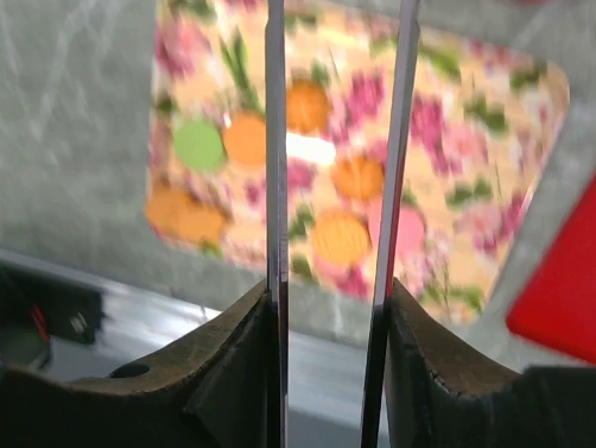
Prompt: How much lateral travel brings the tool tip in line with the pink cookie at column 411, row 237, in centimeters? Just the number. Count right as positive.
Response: 5.5

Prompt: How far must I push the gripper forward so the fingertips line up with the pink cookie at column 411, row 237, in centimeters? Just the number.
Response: 15.4

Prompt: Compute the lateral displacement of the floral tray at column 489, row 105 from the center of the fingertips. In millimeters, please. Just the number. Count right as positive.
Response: 106

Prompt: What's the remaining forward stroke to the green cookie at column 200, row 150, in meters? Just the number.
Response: 0.205

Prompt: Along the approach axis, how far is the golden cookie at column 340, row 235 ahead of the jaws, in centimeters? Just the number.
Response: 15.7

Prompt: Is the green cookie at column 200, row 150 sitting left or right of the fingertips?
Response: left

